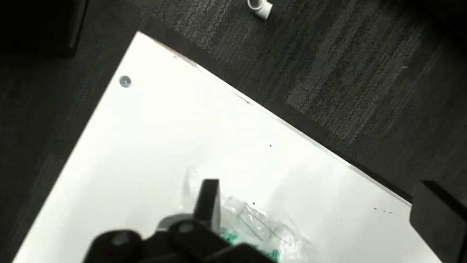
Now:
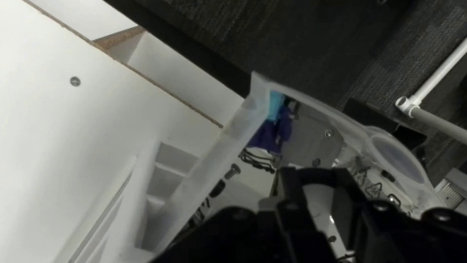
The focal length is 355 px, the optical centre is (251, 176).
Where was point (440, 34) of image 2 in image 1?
out of view
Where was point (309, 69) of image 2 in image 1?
[435, 165]
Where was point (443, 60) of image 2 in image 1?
out of view
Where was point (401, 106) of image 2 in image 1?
out of view
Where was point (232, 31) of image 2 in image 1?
[360, 134]
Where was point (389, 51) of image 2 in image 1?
out of view
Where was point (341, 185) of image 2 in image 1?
on the gripper
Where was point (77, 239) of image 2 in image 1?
out of view
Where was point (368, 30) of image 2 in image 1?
out of view
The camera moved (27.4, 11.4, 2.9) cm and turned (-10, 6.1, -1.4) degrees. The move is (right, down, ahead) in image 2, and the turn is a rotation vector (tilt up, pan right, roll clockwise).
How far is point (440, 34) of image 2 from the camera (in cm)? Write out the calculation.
Same point in image 1: out of view, so can't triangulate
Estimated depth ≈ 112.2 cm
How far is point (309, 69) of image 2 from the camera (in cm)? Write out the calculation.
Same point in image 1: (435, 165)
Lens distortion: small
With the camera's turn undone = (435, 165) rotated by (10, -6.1, 1.4) degrees = (393, 108)
Parallax in x = 393 − 309 = 84 px
Pixels from centre = 393 − 251 = 142 px
Depth = (focal length × move right − pixels from centre × move ahead) / parallax = (355 × 27.4 − 142 × 2.9) / 84 = (9727 − 411.8) / 84 = 9315.2 / 84 = 110.9 cm
